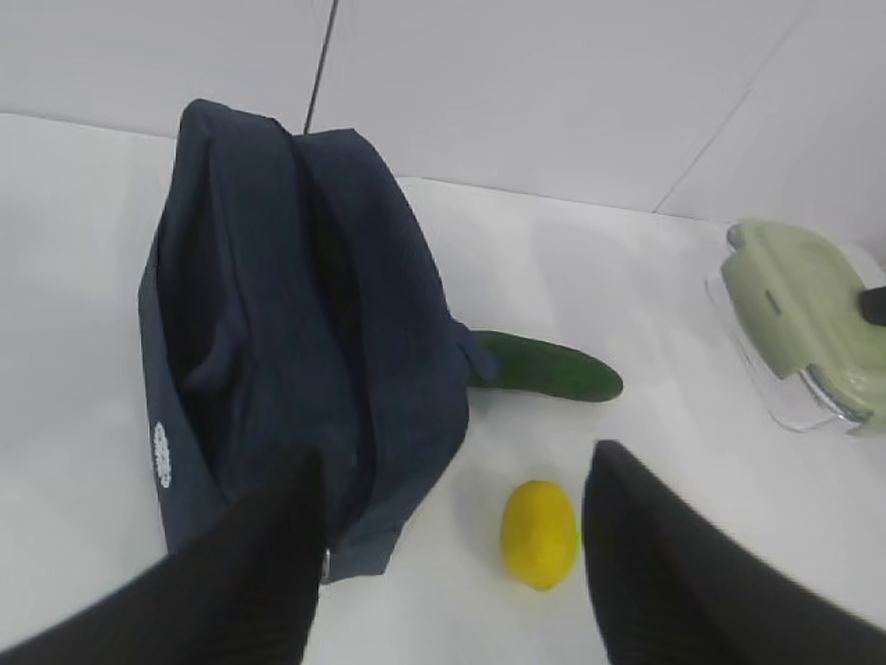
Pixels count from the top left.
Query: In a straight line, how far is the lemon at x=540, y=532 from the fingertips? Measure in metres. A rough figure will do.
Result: Approximately 0.33 m.
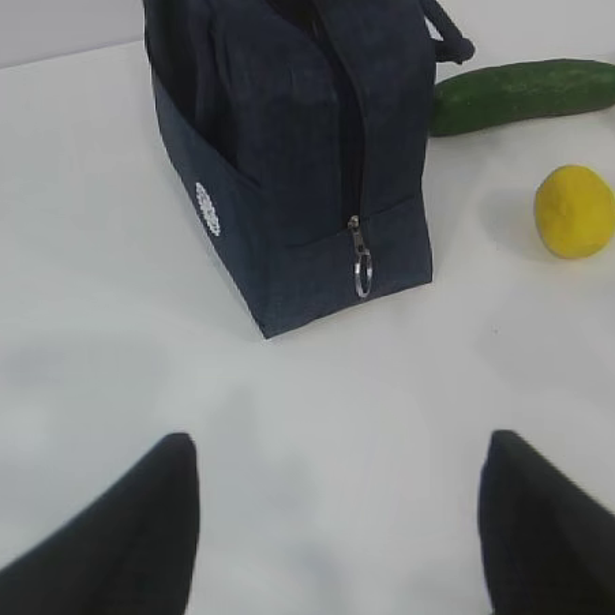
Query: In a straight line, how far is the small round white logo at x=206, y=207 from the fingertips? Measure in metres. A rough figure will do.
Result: Approximately 0.30 m.
